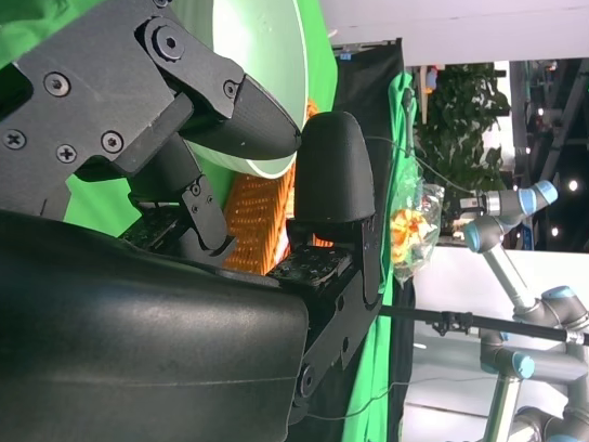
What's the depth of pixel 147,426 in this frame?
7.2 centimetres.

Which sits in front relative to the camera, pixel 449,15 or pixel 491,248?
Pixel 491,248.

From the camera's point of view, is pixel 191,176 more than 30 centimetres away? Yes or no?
No.

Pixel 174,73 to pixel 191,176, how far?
6.3 centimetres.

